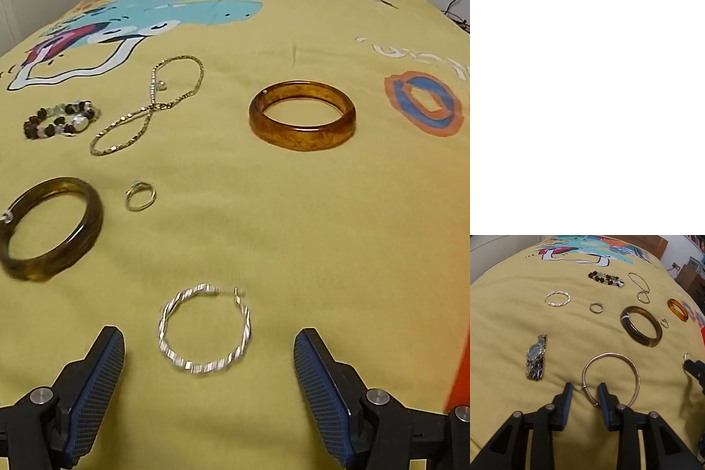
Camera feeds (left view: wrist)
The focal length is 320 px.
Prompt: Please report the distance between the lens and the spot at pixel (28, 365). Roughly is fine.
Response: 12 cm

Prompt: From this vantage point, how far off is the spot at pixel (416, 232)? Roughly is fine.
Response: 15 cm

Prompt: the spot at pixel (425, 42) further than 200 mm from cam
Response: yes

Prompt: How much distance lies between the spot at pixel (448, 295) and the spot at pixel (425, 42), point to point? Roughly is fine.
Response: 48 cm

